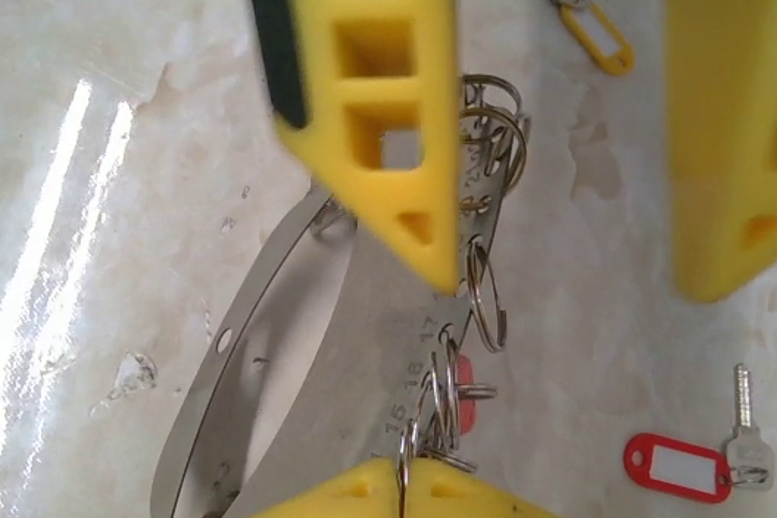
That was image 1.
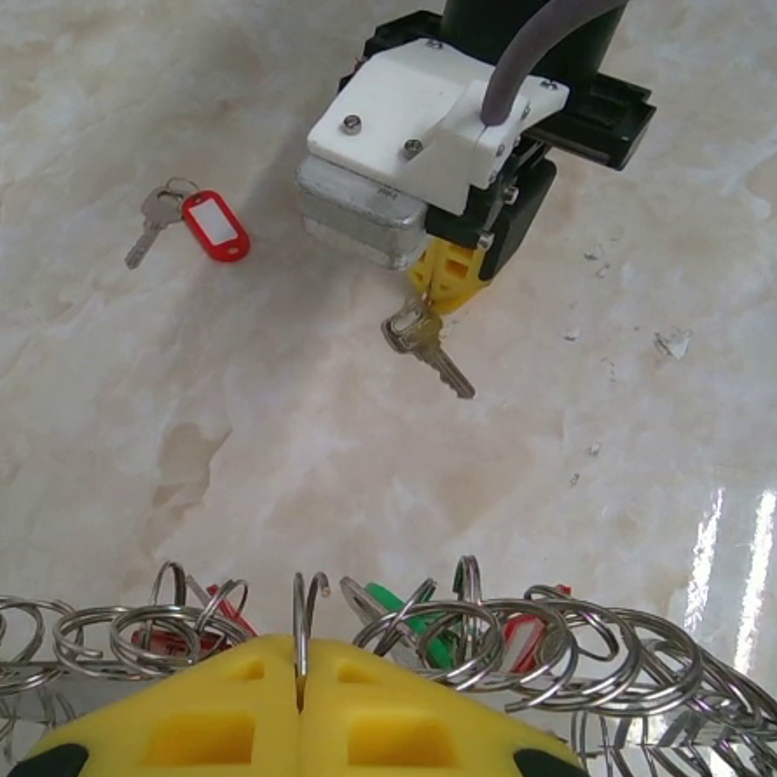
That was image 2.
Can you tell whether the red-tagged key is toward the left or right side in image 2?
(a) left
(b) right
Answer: (a) left
